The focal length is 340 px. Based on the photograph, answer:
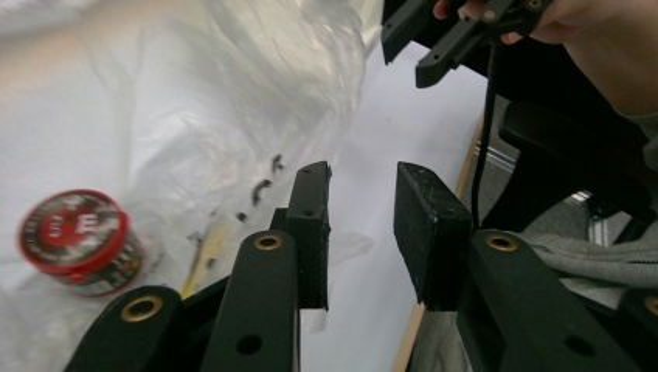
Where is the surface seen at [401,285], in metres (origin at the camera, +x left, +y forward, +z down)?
(-0.077, 0.359, 0.106)

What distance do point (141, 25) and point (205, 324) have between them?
1.794ft

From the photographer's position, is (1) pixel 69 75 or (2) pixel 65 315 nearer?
(2) pixel 65 315

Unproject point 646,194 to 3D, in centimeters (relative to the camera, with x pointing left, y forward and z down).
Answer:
(-39.1, 41.3, 1.0)

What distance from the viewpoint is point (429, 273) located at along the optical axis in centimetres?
8.0

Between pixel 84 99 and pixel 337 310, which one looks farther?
pixel 84 99

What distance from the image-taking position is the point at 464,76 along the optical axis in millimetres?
574

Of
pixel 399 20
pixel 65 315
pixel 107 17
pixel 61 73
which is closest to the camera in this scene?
pixel 399 20

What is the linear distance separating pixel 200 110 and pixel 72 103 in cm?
14.4

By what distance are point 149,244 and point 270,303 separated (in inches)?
12.21

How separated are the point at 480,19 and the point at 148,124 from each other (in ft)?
1.195

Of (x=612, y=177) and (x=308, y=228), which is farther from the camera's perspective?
(x=612, y=177)

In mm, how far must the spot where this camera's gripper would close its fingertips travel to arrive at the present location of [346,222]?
275

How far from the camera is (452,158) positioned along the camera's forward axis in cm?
47.0

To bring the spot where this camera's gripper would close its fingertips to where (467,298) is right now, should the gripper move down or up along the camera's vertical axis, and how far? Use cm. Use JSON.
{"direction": "down", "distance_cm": 2.3}

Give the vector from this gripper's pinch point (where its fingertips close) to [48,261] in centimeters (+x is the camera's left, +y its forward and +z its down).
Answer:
(20.1, 11.7, 4.9)

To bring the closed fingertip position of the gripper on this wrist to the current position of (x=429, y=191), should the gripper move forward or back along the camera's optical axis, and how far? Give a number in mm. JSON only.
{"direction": "back", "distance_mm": 24}

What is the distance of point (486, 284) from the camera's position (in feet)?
0.210

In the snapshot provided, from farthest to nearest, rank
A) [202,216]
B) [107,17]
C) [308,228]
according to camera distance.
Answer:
[107,17], [202,216], [308,228]

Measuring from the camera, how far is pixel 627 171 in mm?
430

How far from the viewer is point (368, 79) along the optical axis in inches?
20.42

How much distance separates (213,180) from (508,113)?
0.394 meters

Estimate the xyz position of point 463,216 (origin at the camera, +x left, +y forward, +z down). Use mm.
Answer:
(-30, 76, 7)

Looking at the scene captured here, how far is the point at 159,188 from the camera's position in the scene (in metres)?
0.349

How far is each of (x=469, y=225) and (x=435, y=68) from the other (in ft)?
0.476

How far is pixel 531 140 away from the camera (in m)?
0.435

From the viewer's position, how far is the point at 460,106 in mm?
532
